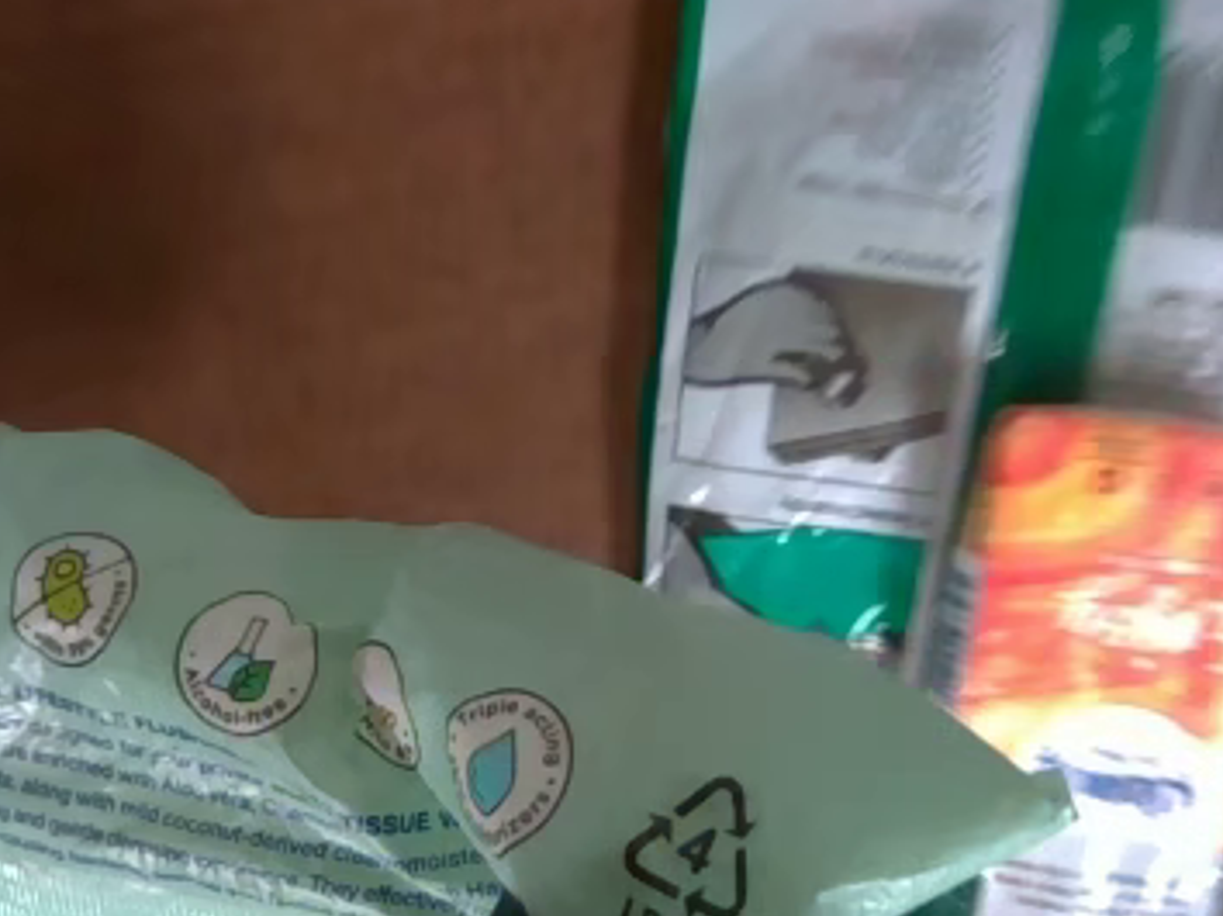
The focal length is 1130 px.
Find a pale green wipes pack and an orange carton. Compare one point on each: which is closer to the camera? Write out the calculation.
Pale green wipes pack: pixel (285, 727), depth ≈ 9.9 cm
Orange carton: pixel (1145, 534), depth ≈ 19.1 cm
Compare the depths: 9.9 < 19.1
Closer: pale green wipes pack
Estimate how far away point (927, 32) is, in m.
0.20
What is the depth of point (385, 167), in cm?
23.0
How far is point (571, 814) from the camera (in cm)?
8.0
